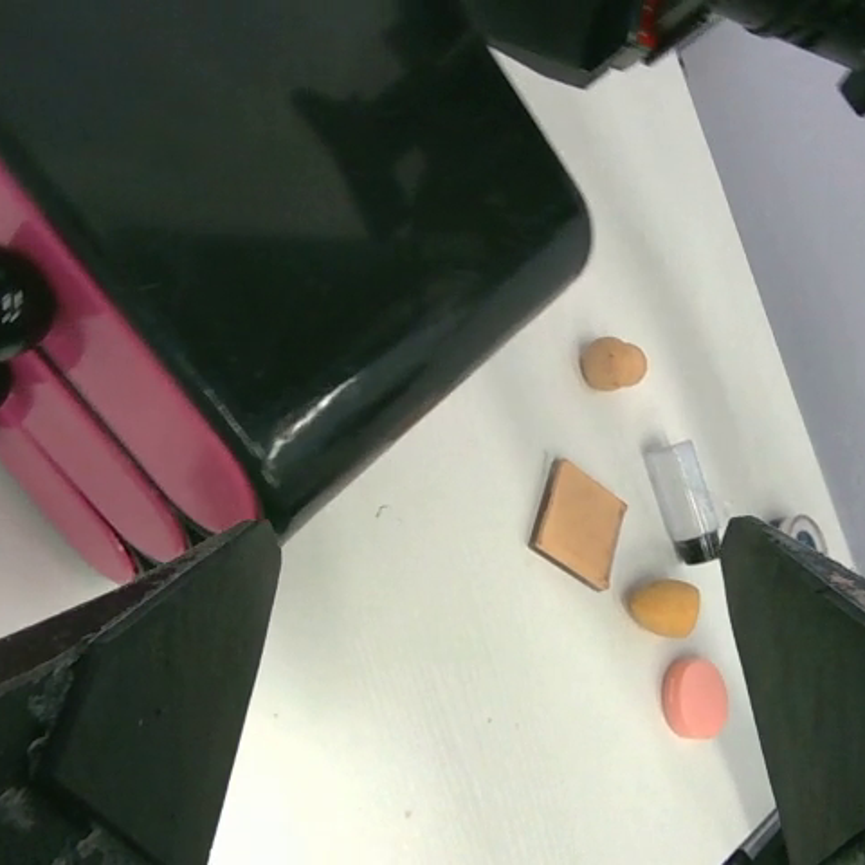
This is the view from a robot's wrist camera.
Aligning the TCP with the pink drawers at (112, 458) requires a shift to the left.
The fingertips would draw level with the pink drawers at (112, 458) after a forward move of 7.0 cm.
